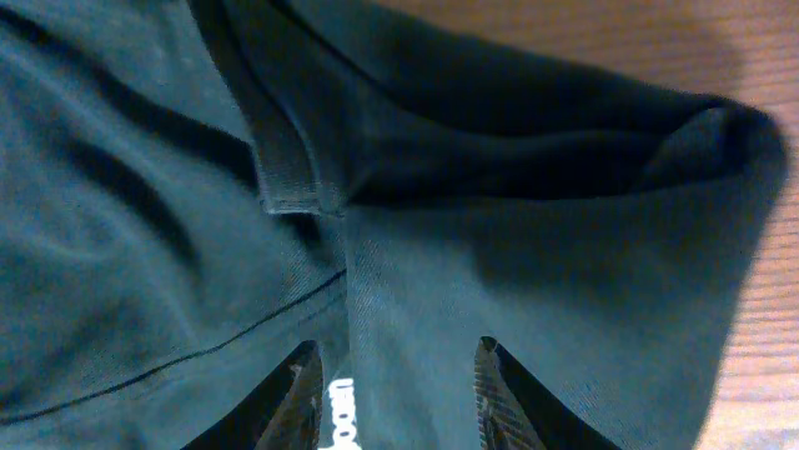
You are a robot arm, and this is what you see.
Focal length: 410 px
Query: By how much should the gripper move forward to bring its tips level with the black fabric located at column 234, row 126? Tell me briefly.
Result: Estimated 5.5 centimetres.
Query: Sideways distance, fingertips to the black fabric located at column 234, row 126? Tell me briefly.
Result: It's 5.1 centimetres left.
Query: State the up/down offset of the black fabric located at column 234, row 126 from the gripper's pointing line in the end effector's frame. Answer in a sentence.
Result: The black fabric located at column 234, row 126 is 4.6 centimetres up.
